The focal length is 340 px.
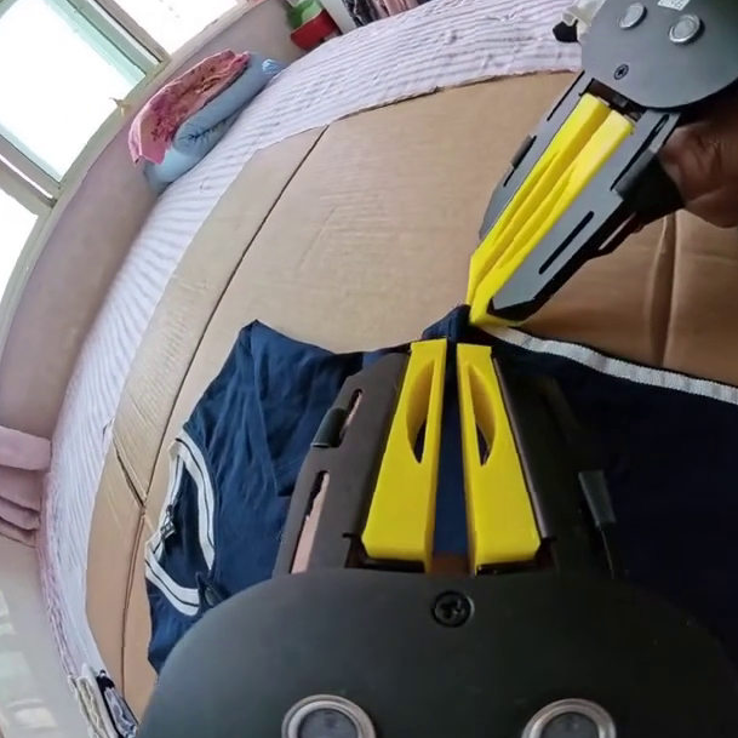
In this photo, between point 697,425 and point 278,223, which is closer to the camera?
point 697,425

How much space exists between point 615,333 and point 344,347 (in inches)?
9.17

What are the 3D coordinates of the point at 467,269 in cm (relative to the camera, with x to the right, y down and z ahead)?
(8.1, -8.4, 27.1)

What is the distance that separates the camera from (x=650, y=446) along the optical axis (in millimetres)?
145

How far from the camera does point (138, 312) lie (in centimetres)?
93.4

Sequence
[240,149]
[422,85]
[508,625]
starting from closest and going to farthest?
[508,625], [422,85], [240,149]

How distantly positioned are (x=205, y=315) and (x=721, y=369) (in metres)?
0.648

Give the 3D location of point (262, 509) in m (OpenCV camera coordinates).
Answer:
(-0.106, 0.134, 0.313)

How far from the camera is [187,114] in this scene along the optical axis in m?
1.177

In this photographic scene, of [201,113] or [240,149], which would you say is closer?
[240,149]

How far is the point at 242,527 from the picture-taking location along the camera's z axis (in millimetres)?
319

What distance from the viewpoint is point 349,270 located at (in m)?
0.361

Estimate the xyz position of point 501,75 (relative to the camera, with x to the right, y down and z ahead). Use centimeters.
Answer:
(15.9, -40.1, 33.3)

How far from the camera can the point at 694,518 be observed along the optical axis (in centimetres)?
11.7

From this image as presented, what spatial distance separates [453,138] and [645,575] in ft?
1.477

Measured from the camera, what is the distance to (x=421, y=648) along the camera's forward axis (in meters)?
0.044

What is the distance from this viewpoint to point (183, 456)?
43.3cm

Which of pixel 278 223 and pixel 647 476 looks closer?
pixel 647 476

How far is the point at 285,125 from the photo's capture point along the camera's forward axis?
0.844 metres

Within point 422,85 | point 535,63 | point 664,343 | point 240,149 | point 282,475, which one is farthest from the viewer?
point 240,149

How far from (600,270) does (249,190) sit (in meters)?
0.699

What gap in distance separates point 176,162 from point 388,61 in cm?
114.0

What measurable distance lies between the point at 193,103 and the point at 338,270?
1.559 m
